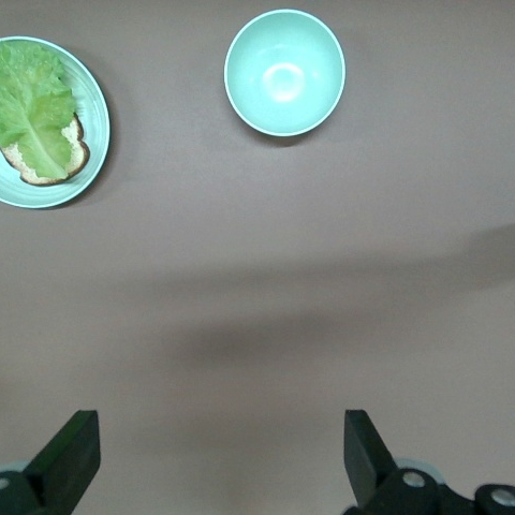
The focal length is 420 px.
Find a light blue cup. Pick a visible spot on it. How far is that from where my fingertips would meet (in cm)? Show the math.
Where the fingertips would meet: pixel (223, 419), depth ≈ 16.4 cm
Light blue cup: pixel (284, 67), depth ≈ 49.9 cm
Forward = object depth - fingertip depth = 49.9 - 16.4 = 33.5 cm
Right of the fingertips ≈ 5.3 cm
Down from the fingertips ≈ -29.7 cm
Distance = sqrt(forward^2 + right^2 + down^2) = sqrt(33.5^2 + 5.3^2 + (-29.7)^2) = 45.1 cm
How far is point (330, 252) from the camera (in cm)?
54.9
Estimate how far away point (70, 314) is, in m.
0.565
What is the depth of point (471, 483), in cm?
61.0
